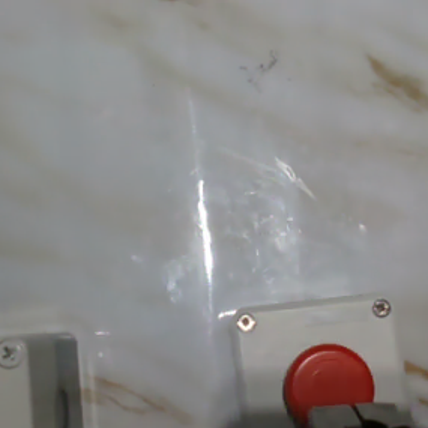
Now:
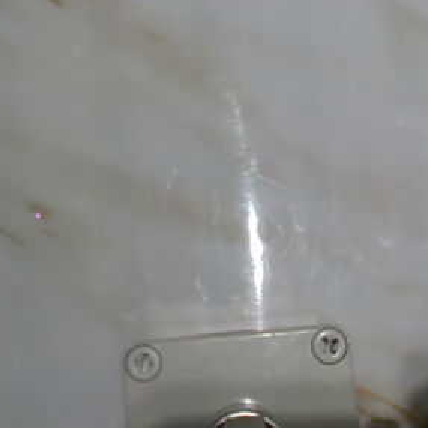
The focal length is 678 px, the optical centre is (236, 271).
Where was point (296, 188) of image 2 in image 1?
[61, 214]
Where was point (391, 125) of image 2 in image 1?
[144, 159]
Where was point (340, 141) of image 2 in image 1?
[100, 173]
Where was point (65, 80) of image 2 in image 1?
out of view
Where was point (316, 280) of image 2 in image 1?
[76, 292]
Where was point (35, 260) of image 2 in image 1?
out of view
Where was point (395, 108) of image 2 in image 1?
[148, 145]
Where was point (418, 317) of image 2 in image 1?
[162, 323]
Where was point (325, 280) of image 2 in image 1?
[84, 292]
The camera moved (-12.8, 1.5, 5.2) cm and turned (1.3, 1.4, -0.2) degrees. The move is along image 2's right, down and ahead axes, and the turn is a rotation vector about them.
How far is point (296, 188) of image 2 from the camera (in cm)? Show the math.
Same point in image 1: (61, 214)
Lens distortion: small
Without the rotation = (61, 214) rotated by (-1.3, -1.4, 0.2) degrees = (44, 228)
Shift in x = 44 − 296 = -252 px
Pixels from centre = 44 − 236 = -192 px
Depth = (focal length × move right − pixels from centre × move ahead) / shift = (678 × (-12.8) − (-192) × 5.2) / (-252) = (-8678.4 − (-998.4)) / (-252) = -7680 / (-252) = 30.5 cm
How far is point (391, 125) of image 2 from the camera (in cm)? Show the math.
Same point in image 1: (144, 159)
Lens distortion: small
Without the rotation = (144, 159) rotated by (-1.3, -1.4, 0.2) degrees = (128, 174)
Shift in x = 128 − 391 = -263 px
Pixels from centre = 128 − 236 = -108 px
Depth = (focal length × move right − pixels from centre × move ahead) / shift = (678 × (-12.8) − (-108) × 5.2) / (-263) = (-8678.4 − (-561.6)) / (-263) = -8116.8 / (-263) = 30.9 cm
